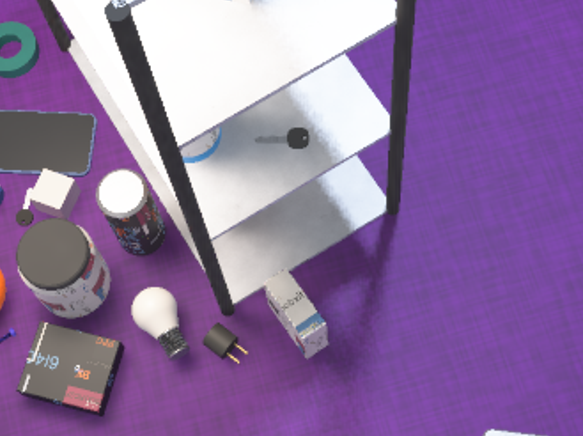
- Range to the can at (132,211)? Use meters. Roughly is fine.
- 1.3 m
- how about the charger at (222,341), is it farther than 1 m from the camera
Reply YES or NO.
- YES
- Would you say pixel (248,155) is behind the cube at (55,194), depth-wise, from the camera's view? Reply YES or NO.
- NO
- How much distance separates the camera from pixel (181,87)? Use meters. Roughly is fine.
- 1.0 m
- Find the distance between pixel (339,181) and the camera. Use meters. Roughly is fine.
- 1.4 m
